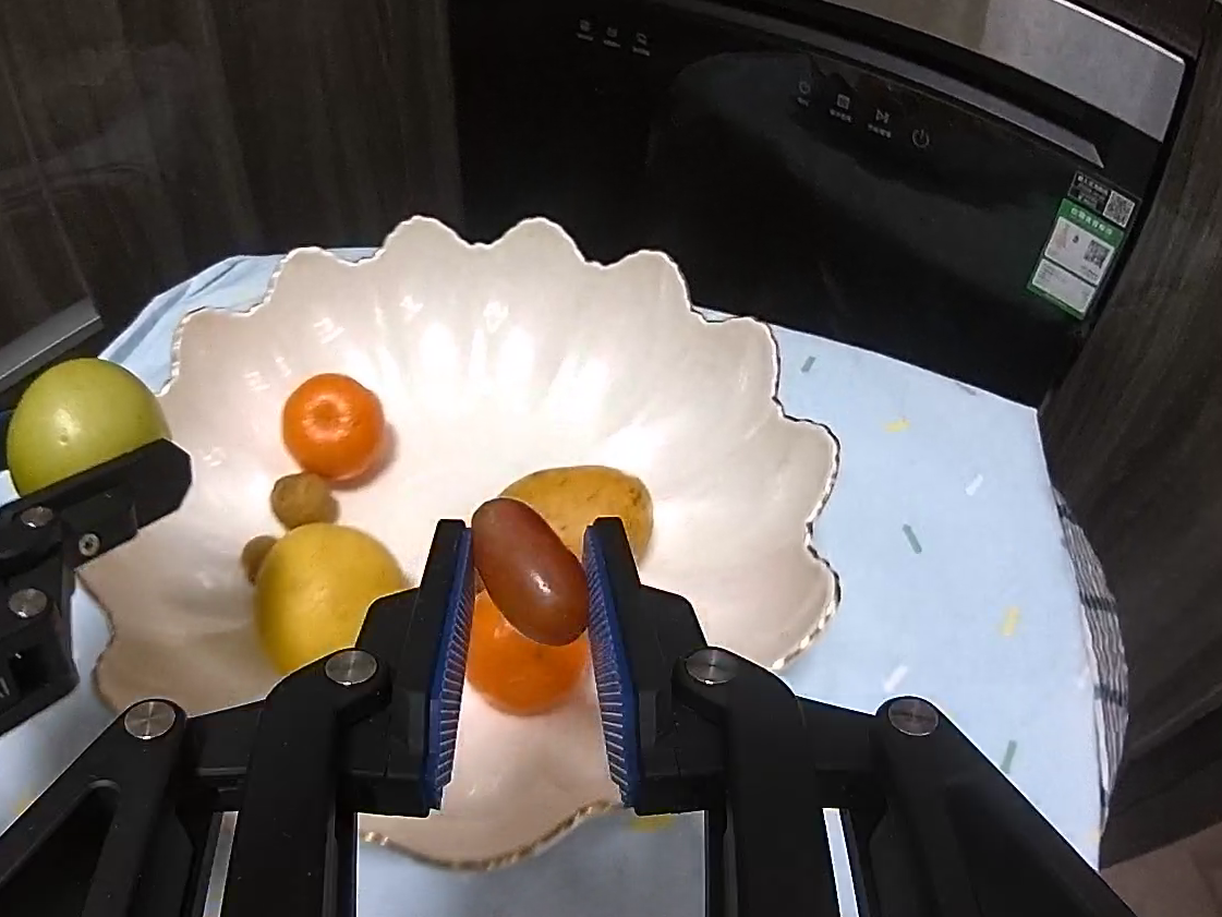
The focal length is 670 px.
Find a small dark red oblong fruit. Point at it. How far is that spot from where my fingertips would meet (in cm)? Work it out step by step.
Where the fingertips would meet: at (533, 547), depth ≈ 12.9 cm
Small dark red oblong fruit: at (531, 574), depth ≈ 11.0 cm
Ahead = object depth - fingertip depth = 11.0 - 12.9 = -1.9 cm
Right of the fingertips ≈ 0.0 cm
Down from the fingertips ≈ -0.1 cm
Total distance = √(ahead² + right² + down²) = √((-1.9)² + 0.0² + (-0.1)²) = 1.9 cm
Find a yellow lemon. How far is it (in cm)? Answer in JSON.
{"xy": [319, 578], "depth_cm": 20.2}
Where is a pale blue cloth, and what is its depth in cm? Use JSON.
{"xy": [938, 529], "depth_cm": 26.4}
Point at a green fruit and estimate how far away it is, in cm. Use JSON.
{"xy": [83, 417], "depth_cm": 13.5}
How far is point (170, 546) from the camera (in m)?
0.240
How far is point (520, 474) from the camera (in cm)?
30.1
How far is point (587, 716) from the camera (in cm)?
21.1
